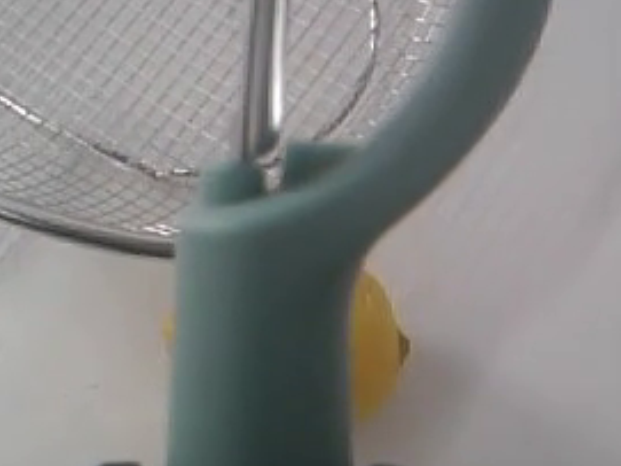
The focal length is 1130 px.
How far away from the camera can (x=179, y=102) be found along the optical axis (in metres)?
0.38

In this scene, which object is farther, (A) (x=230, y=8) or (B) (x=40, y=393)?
(A) (x=230, y=8)

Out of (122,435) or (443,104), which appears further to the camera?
(122,435)

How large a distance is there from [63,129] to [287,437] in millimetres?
287

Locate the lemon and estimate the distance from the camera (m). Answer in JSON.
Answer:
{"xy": [379, 340], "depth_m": 0.306}

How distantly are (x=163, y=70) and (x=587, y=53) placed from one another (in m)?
0.14

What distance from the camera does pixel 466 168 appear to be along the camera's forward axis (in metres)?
0.37

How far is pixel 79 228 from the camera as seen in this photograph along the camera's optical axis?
297mm

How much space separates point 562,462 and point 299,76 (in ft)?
0.48

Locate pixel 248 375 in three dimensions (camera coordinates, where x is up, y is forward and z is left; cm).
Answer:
(-1.3, 10.4, 0.6)

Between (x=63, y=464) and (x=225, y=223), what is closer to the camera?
(x=225, y=223)

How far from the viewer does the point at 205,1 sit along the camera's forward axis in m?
0.39

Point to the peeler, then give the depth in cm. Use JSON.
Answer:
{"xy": [262, 373], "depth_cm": 10.4}

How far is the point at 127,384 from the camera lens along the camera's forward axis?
0.35m

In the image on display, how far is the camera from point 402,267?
0.36 m

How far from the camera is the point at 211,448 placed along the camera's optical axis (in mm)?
103

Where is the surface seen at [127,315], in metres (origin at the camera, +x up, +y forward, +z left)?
(-0.026, 0.354, 0.058)

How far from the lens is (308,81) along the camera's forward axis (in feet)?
1.23
